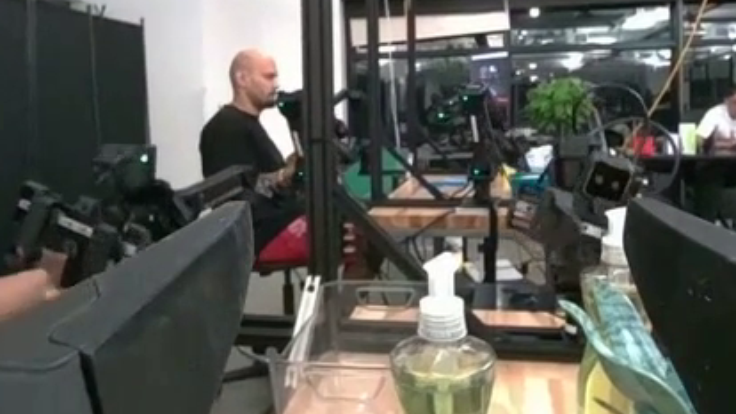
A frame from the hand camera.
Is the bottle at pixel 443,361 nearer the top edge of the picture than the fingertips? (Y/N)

N.

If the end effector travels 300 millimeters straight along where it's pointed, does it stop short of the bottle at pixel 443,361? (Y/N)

N

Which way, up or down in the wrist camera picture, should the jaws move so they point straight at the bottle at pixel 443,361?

Camera frame says down.

